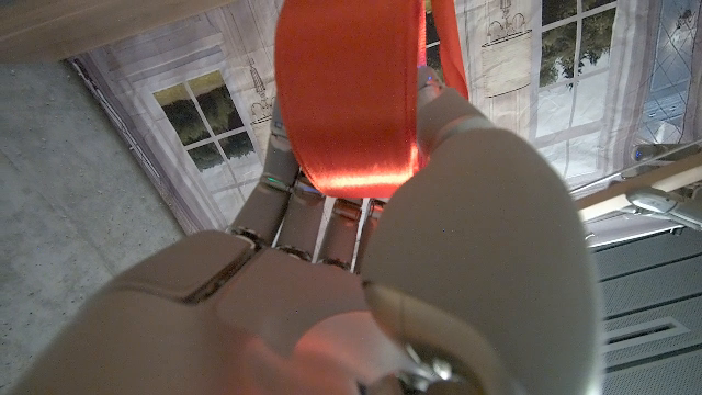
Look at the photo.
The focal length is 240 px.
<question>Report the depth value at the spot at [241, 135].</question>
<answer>61.7 centimetres</answer>
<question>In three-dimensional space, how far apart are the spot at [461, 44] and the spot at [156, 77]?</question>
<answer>69.6 centimetres</answer>
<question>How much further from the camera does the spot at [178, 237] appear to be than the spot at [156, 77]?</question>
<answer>20.0 centimetres</answer>
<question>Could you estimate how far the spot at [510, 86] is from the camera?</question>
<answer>59.9 centimetres</answer>
